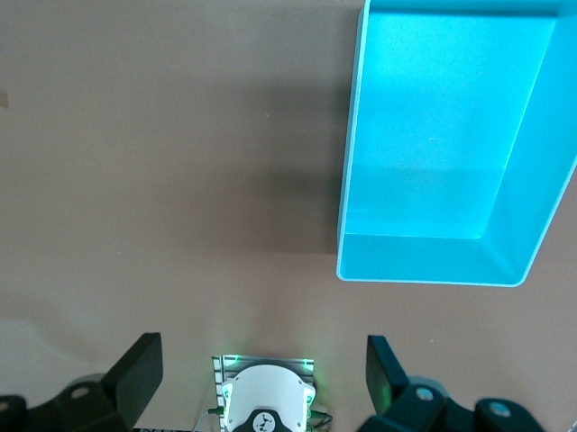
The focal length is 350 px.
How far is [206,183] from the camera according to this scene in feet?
1.621

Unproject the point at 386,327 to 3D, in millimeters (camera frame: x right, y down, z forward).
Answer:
(168, 194, 613)

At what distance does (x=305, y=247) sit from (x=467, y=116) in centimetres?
28.6

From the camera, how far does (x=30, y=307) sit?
0.620 m

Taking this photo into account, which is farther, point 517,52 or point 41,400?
point 41,400

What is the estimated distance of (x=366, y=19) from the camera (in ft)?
1.045

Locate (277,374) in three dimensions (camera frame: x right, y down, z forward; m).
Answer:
(-0.025, 0.297, 0.655)

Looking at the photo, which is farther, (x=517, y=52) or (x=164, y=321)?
(x=164, y=321)

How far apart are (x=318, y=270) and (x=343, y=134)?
22.1 centimetres

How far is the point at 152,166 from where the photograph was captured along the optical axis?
48.4 centimetres

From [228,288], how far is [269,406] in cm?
22.2

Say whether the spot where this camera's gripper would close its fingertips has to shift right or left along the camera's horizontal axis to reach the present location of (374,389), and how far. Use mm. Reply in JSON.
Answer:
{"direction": "right", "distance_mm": 43}

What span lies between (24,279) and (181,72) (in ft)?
1.506

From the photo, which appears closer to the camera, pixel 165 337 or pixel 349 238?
pixel 349 238

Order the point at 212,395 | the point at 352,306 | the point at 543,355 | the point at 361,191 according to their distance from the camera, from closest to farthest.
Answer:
the point at 361,191 → the point at 352,306 → the point at 543,355 → the point at 212,395

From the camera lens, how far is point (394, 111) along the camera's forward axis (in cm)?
43.9

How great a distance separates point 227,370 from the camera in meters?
0.684

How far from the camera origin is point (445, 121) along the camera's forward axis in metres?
0.443

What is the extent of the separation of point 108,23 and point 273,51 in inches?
7.65

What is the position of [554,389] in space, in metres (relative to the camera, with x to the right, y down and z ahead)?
(0.514, 0.336, 0.675)

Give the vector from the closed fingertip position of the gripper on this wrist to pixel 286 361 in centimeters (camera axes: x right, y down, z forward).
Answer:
(0.2, 21.6, 50.2)

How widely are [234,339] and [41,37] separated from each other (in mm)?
534

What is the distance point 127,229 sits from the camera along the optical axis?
535 mm

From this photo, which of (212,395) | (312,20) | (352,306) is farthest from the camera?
(212,395)

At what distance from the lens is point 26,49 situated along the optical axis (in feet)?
1.372

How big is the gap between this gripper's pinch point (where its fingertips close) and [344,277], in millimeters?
287

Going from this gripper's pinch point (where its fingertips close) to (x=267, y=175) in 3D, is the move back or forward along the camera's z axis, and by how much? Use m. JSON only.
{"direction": "forward", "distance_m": 0.322}
